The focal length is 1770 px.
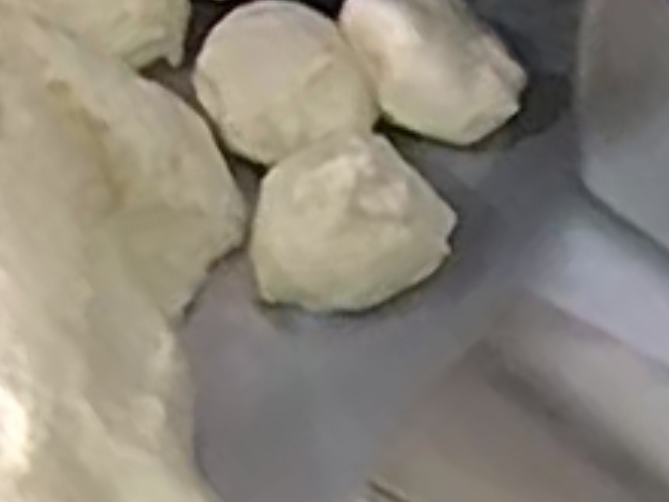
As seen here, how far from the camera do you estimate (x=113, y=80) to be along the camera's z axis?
701 mm

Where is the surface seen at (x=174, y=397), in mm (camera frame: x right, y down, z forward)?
(-53, 49, 591)

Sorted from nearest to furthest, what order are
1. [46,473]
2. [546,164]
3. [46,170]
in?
[46,473] → [46,170] → [546,164]

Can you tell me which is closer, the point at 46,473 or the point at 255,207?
the point at 46,473

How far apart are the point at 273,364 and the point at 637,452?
14.2cm

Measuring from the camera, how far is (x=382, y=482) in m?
0.59

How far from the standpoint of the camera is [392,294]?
0.66 meters

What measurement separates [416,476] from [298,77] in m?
0.18

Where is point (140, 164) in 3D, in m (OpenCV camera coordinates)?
(-0.072, -0.032, 0.659)

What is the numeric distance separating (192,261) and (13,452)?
0.14 metres

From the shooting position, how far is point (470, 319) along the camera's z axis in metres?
0.66

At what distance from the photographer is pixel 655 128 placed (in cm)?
66.0

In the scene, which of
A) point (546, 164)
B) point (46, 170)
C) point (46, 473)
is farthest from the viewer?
point (546, 164)

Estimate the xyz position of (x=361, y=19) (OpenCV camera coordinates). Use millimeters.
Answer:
(11, -93, 708)

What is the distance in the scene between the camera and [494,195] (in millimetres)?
698

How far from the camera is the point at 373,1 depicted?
28.13 inches

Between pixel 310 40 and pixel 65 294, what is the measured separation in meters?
0.18

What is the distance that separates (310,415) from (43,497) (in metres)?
0.14

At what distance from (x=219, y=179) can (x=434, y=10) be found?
0.11m

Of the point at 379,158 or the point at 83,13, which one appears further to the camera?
the point at 83,13

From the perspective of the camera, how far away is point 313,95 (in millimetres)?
694

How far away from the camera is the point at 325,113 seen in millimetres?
691
